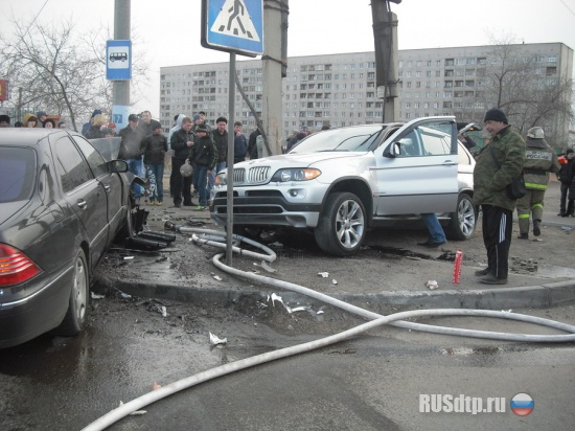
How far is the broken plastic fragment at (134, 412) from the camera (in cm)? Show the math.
Opposite edges: (119, 401), (146, 412)
Physical span ≈ 15.4 cm
Span in the image = sqrt((146 - 119)^2 + (412 - 401)^2) = 29 px
Focal length ≈ 530 px
Depth = focal length * physical span / span in the image = 530 * 15.4 / 29 = 281.4 cm
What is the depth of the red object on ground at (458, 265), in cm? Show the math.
Opposite edges: (459, 250), (456, 284)
Physical span ≈ 35.4 cm
Span in the image = sqrt((459 - 456)^2 + (284 - 250)^2) = 34 px
Depth = focal length * physical span / span in the image = 530 * 35.4 / 34 = 551.8 cm
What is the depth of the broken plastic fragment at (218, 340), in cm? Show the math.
Opposite edges: (208, 334), (227, 342)
Physical span ≈ 14.9 cm
Span in the image = sqrt((227 - 208)^2 + (342 - 334)^2) = 21 px
Depth = focal length * physical span / span in the image = 530 * 14.9 / 21 = 376.0 cm
